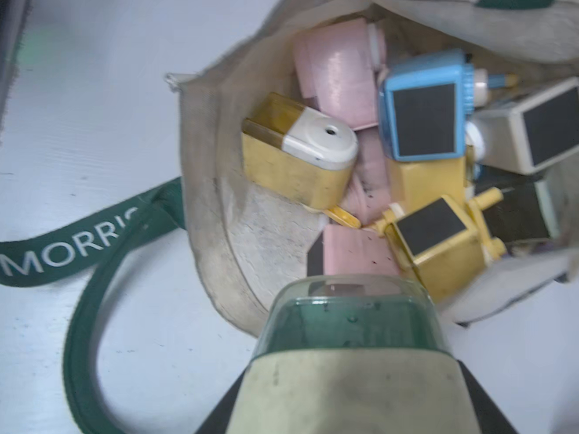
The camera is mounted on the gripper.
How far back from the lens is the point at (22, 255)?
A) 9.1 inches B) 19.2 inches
A) 9.1 inches
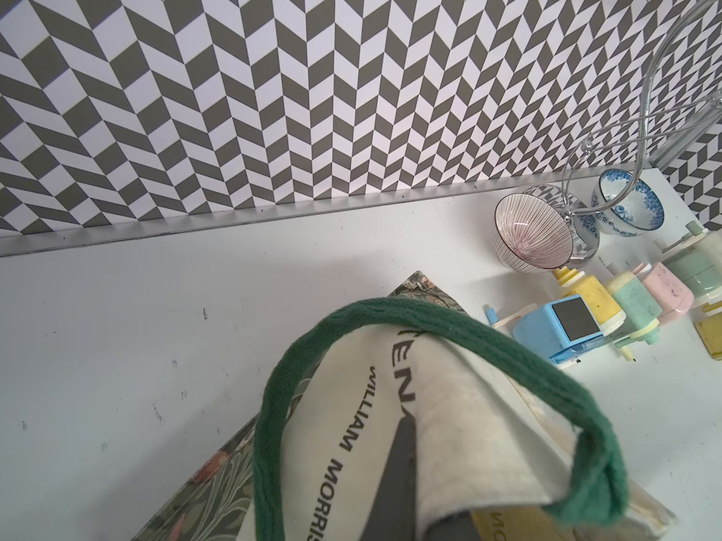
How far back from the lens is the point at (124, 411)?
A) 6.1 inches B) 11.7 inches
B) 11.7 inches
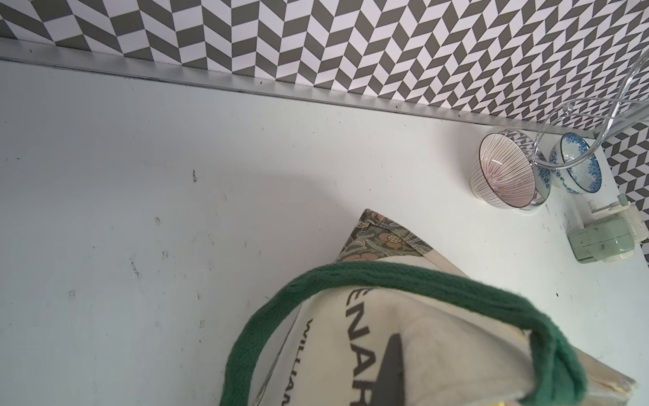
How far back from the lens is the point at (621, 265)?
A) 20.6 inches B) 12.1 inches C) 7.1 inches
A) 20.6 inches
